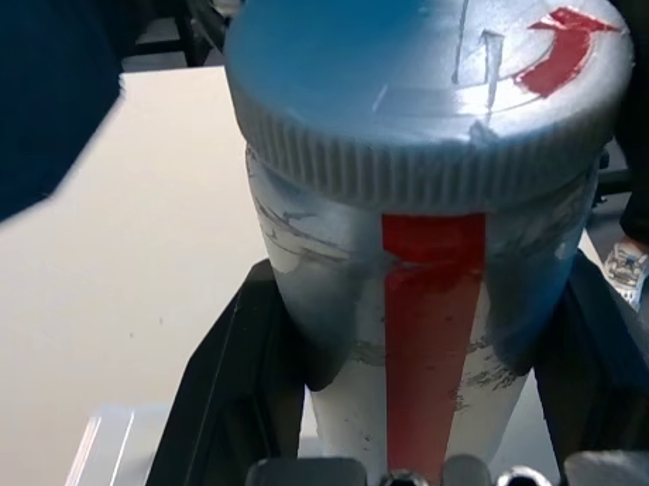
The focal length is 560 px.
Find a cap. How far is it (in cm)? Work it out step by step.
Location: (415, 78)
Opposite edges: (231, 85), (628, 74)
Span in pixels = √((628 − 231)² + (85 − 74)²) = 397 px
True span ≈ 4.9 cm
Depth = focal length × true span ÷ span in pixels = 560 × 4.9 ÷ 397 = 6.9 cm
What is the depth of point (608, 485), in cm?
6.2
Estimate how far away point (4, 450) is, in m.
0.254
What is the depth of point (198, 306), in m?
0.333
